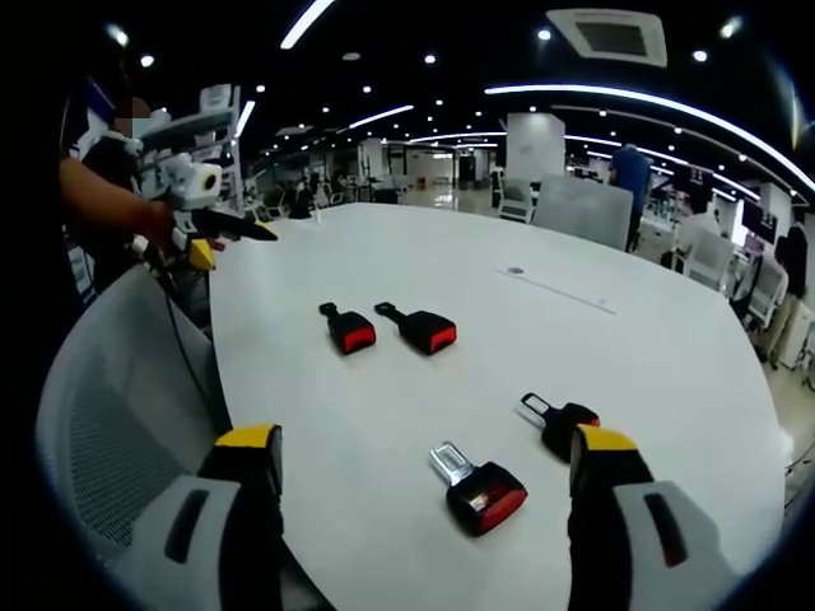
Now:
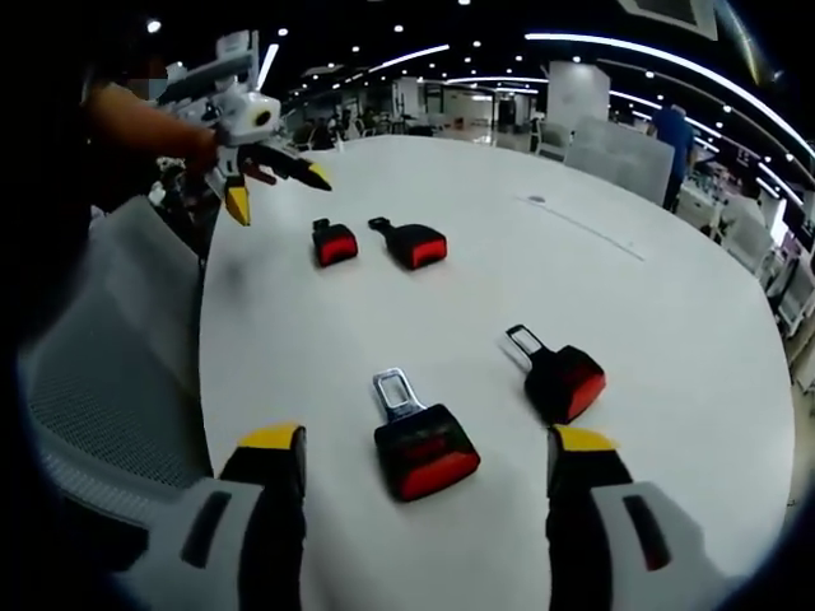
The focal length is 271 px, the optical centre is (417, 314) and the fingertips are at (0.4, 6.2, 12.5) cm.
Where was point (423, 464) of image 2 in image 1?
[487, 506]
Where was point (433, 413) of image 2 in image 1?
[486, 468]
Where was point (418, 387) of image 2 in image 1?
[463, 453]
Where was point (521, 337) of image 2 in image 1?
[532, 402]
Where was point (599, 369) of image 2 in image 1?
[595, 416]
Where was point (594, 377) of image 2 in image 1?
[593, 422]
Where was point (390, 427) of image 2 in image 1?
[457, 486]
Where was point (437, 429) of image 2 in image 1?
[493, 479]
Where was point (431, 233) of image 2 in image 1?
[440, 320]
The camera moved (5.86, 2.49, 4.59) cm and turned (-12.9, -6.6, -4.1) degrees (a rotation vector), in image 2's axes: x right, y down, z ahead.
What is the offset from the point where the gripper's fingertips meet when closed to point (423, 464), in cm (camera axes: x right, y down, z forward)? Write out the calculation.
In image 1: (487, 506)
Lens distortion: too large to triangulate
Estimated depth: about 12.1 cm
Right of the camera: about 0.3 cm
Down from the camera: about 7.5 cm
From the fingertips = (right, down, depth) - fingertips = (0.3, 7.5, 12.1) - (0.4, 6.2, 12.5) = (-0.1, 1.3, -0.4) cm
Between the fingers? maybe
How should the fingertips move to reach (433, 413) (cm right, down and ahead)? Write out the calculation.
In image 1: (486, 468)
Lens distortion: too large to triangulate
Estimated depth: about 14.5 cm
Right of the camera: about 0.9 cm
Down from the camera: about 5.5 cm
From the fingertips = (right, down, depth) - fingertips = (0.9, 5.5, 14.5) - (0.4, 6.2, 12.5) = (0.5, -0.7, 2.0) cm
Between the fingers? no
